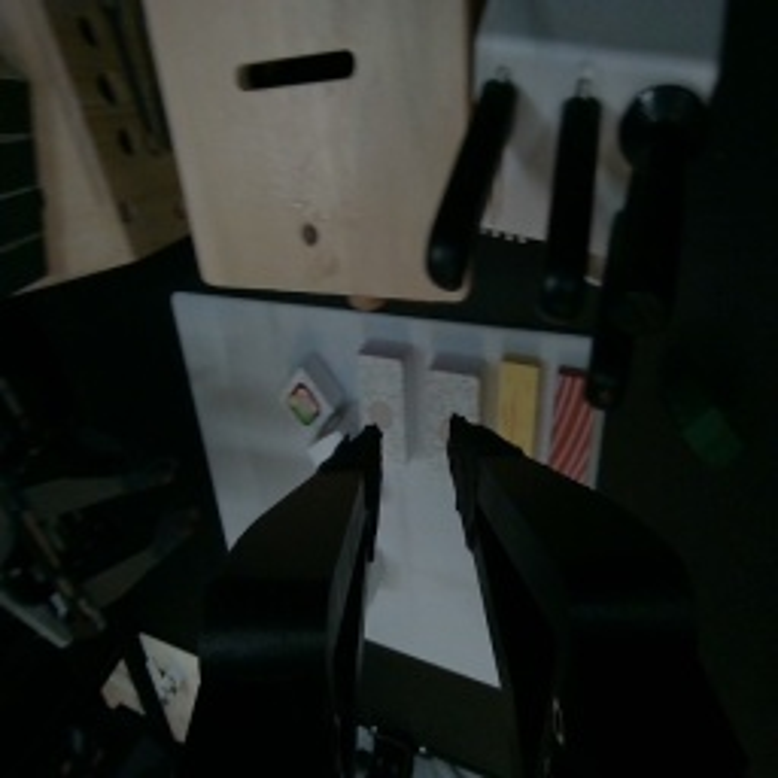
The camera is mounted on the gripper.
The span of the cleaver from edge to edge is 1.1 cm.
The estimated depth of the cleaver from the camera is 13.8 cm.
